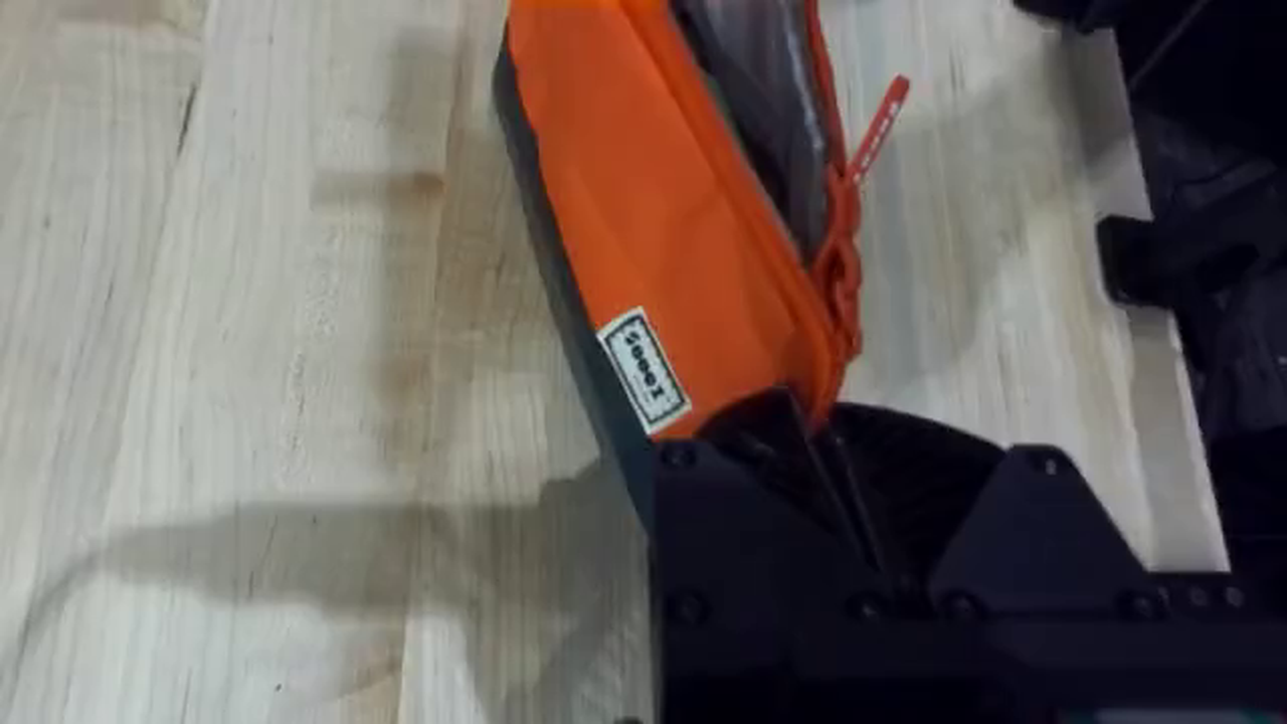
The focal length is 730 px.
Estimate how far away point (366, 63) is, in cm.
29.0
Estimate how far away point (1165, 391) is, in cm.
35.6
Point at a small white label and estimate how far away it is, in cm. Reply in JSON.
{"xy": [644, 371], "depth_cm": 21.3}
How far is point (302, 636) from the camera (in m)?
0.230
